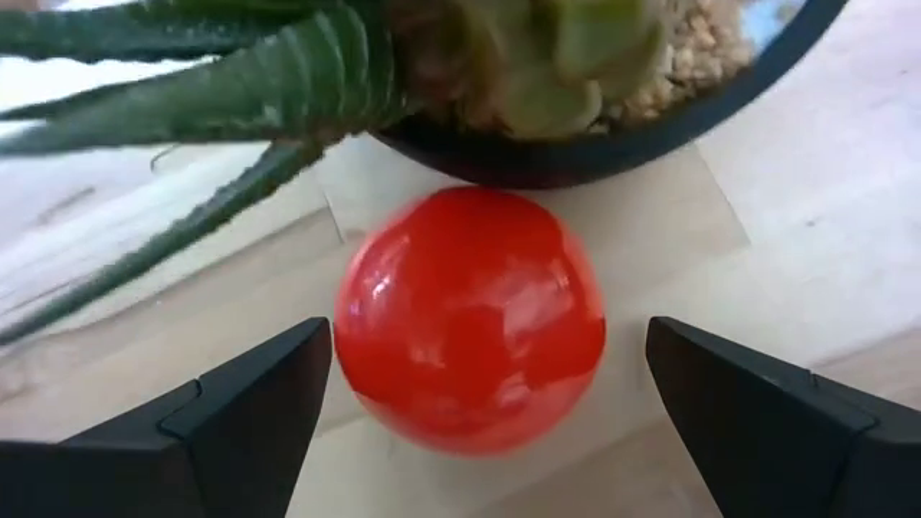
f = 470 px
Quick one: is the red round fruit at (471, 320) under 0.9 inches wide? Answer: No.
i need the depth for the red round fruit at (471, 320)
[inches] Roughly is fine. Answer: 3
